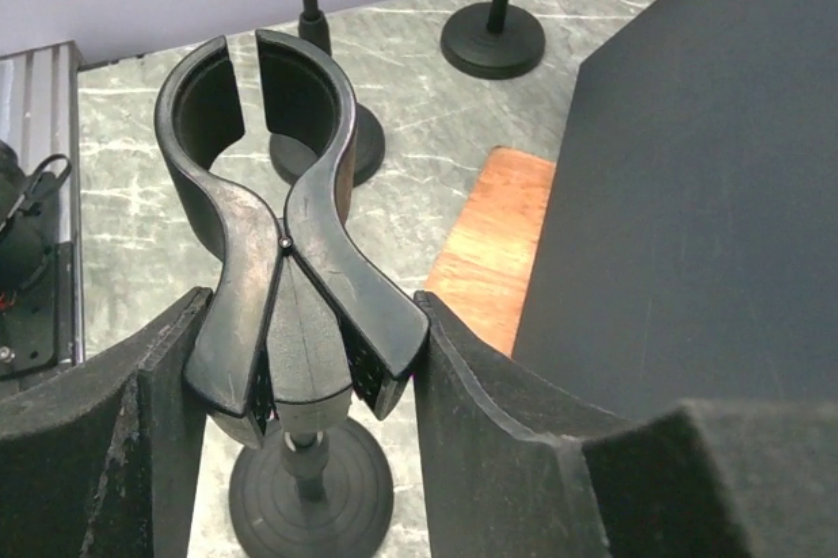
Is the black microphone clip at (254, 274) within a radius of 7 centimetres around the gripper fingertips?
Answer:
yes
